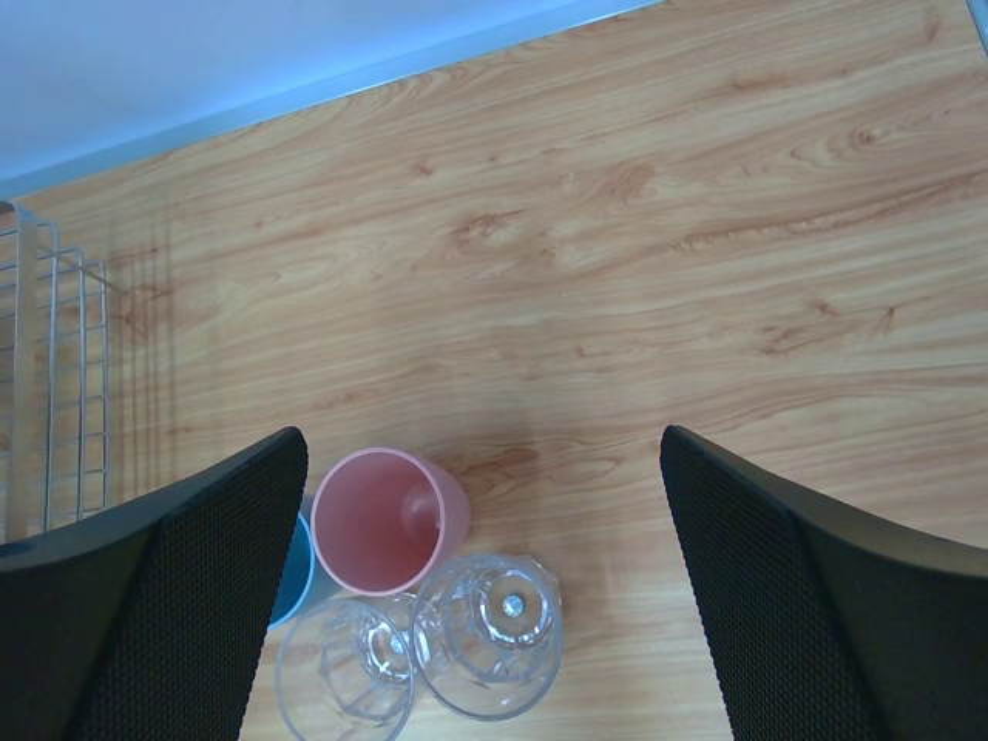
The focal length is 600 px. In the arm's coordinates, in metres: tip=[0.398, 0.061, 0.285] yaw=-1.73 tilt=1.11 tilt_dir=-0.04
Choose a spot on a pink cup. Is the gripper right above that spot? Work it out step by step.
Pink cup: at (389, 521)
Going straight down, the gripper lands at: (579, 487)
Error right in the image ≈ -0.126 m
Error up in the image ≈ -0.021 m
Image right, in the arm's axes = (cos(yaw), sin(yaw)) = (cos(-1.73), sin(-1.73)) = (-0.159, -0.987)
Image up, in the arm's axes = (-sin(yaw), cos(yaw)) = (0.987, -0.159)
Move = error right × image right + error up × image up = -0.126 × (-0.159, -0.987) + (-0.021) × (0.987, -0.159) = (-0.001, 0.128) m
Goal = tip + move = (0.398, 0.061) + (-0.001, 0.128) = (0.397, 0.189) m
Length of the move = √((-0.001)² + 0.128²) = 0.128 m
Lined up (within 0.02 m)? 0.128 ≥ 0.02, so no
